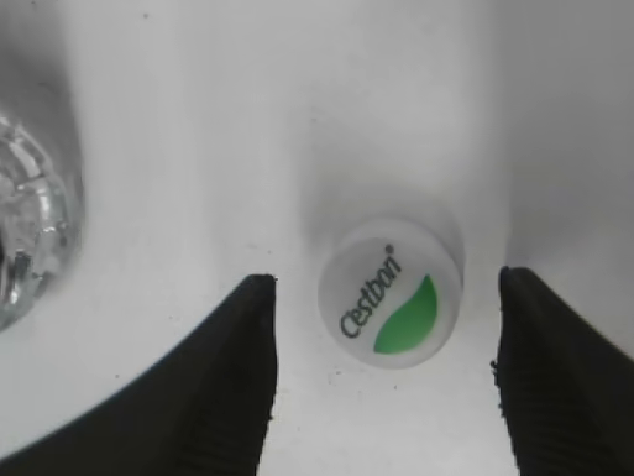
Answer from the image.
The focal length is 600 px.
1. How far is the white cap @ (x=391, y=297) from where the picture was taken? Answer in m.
0.128 m
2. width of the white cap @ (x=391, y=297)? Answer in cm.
3.1 cm
